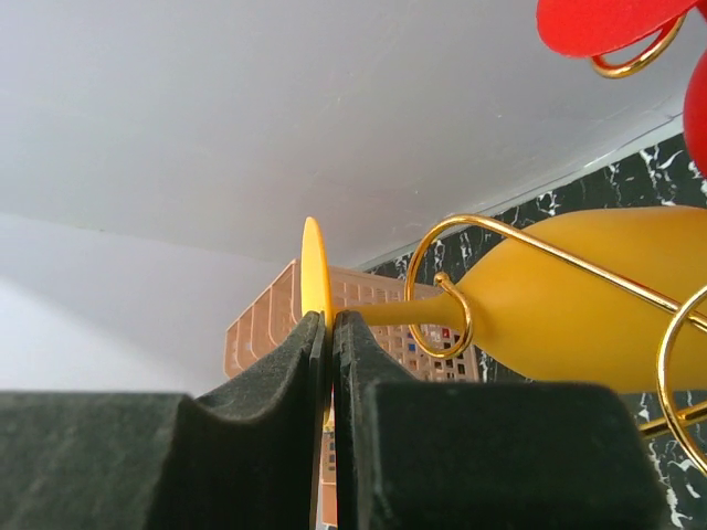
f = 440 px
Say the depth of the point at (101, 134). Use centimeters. 56.5 centimeters
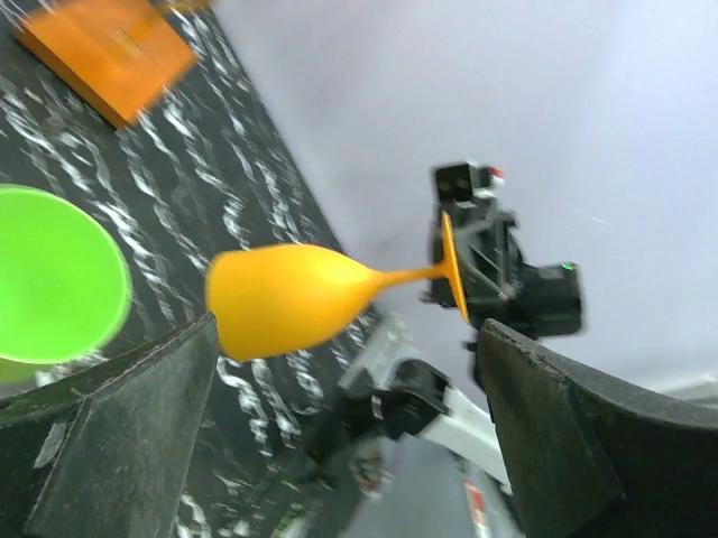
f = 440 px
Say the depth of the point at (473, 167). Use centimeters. 43.2 centimeters
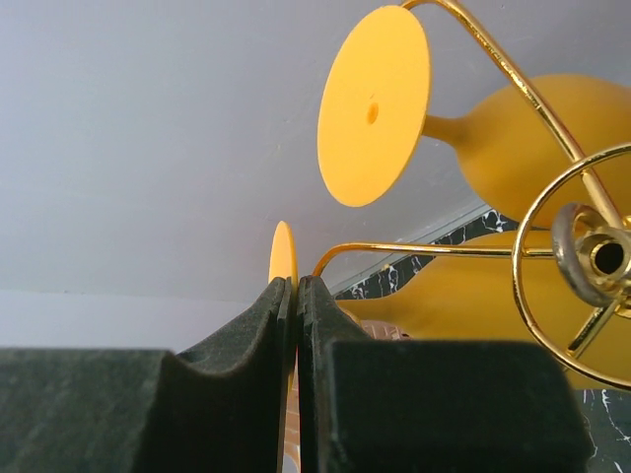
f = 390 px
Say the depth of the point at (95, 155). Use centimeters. 43.0 centimeters
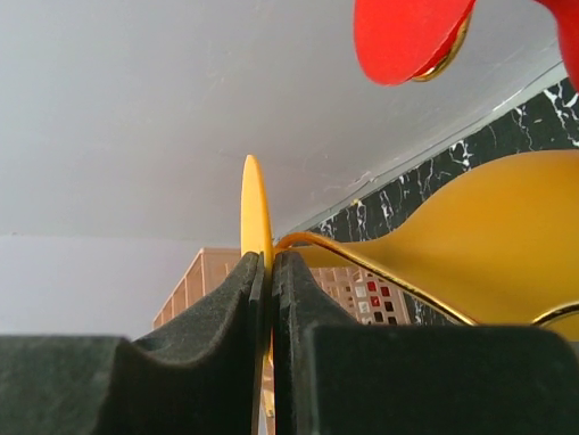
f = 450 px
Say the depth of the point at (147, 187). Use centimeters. 71.6 centimeters
